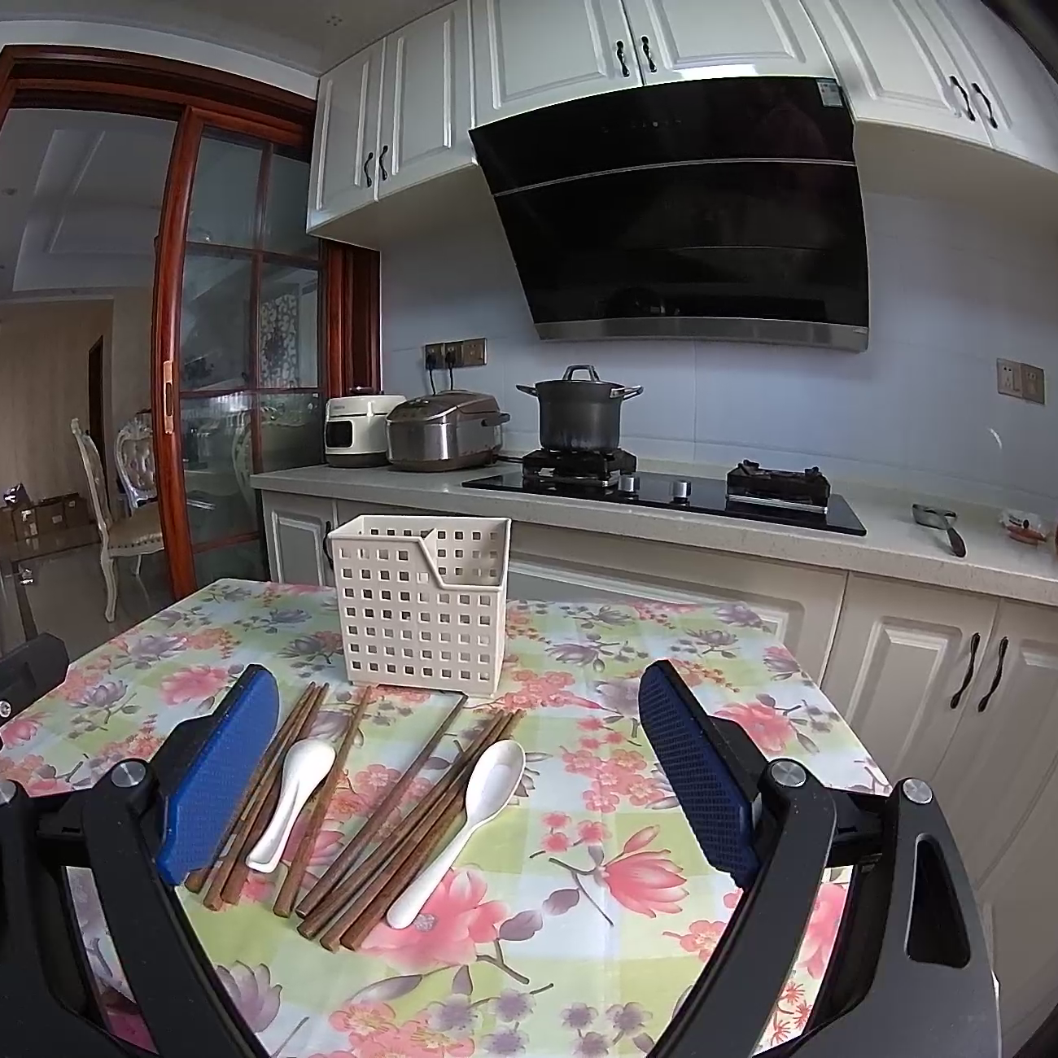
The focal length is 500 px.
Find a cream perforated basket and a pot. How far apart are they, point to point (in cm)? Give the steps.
Cream perforated basket: at (421, 585), depth ≈ 41.6 cm
Pot: at (575, 409), depth ≈ 103.9 cm
Difference across the image ≈ 42.4 cm
Depth difference = 103.9 − 41.6 = 62.3 cm
Distance = √(difference across the image² + depth difference²) = √(42.4² + 62.3²) = 75.4 cm
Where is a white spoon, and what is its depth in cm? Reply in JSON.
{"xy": [494, 780], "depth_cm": 31.4}
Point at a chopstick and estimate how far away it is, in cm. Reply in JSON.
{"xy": [295, 872], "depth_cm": 23.3}
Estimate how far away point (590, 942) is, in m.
0.189
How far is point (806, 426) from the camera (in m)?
1.023
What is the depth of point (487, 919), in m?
0.211
